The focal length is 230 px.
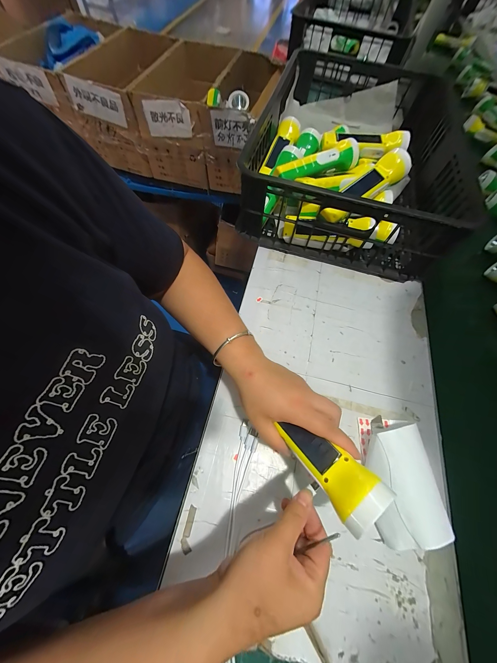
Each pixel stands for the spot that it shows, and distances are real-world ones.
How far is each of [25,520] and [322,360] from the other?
35.5 centimetres

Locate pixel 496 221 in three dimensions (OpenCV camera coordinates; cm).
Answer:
(57.0, -25.3, 53.6)

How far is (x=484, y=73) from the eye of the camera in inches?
31.90

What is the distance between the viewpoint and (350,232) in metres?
0.405

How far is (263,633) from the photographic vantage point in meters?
0.166

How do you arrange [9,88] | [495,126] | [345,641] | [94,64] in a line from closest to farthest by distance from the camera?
[9,88], [345,641], [495,126], [94,64]

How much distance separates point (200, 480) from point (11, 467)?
0.204m

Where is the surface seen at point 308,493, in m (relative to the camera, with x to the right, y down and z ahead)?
(0.059, 0.159, 0.230)

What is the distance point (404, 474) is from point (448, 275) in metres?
0.472

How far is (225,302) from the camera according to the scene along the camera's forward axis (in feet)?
1.050

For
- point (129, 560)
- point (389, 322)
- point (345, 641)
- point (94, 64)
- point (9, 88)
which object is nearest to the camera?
point (9, 88)

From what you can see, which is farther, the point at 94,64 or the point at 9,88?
the point at 94,64

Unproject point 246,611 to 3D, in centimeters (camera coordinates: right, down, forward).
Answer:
(-0.1, 20.1, 16.7)

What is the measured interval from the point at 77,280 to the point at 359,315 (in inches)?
16.09

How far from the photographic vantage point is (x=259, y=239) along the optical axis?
479mm

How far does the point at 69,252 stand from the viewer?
160 mm

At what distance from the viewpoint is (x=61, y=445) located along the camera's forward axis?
6.62 inches

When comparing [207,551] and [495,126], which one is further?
[495,126]

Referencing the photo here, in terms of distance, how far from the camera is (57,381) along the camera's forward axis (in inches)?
6.56

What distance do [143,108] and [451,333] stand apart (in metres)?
0.981

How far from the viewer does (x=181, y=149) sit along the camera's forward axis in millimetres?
719

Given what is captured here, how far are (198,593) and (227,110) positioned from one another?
2.969 feet

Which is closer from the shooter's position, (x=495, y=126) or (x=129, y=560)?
(x=129, y=560)
